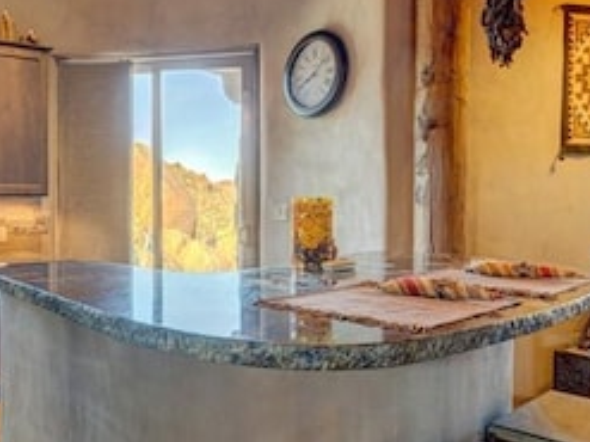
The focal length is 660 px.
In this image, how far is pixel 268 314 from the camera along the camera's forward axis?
53.9 inches

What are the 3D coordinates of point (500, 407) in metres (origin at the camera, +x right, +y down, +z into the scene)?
(0.50, 0.48, 1.88)

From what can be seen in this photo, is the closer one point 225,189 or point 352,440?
point 352,440

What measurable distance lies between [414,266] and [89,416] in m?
1.18

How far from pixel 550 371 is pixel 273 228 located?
1836mm

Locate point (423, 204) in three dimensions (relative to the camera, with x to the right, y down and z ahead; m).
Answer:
(0.66, -0.09, 3.94)

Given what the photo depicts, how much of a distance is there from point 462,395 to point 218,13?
3697 millimetres

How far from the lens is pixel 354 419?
1.38m

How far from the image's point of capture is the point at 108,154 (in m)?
4.70

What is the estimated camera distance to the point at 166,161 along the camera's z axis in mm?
4841

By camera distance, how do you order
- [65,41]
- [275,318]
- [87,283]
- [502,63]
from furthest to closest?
1. [65,41]
2. [502,63]
3. [87,283]
4. [275,318]

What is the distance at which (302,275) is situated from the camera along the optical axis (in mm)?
1993

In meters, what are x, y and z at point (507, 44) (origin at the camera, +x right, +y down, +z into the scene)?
(1.04, -0.92, 3.82)

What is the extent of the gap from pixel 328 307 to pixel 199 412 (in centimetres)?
37

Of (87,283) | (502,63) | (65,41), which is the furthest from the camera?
(65,41)

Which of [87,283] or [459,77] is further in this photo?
[459,77]

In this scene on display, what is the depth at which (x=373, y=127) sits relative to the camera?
4.06m

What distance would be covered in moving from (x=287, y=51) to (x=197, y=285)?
3133mm

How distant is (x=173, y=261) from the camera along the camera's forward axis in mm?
4913

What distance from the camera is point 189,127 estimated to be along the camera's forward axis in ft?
15.9

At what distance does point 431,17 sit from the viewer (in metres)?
3.92

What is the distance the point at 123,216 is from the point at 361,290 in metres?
3.38

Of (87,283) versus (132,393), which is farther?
(87,283)
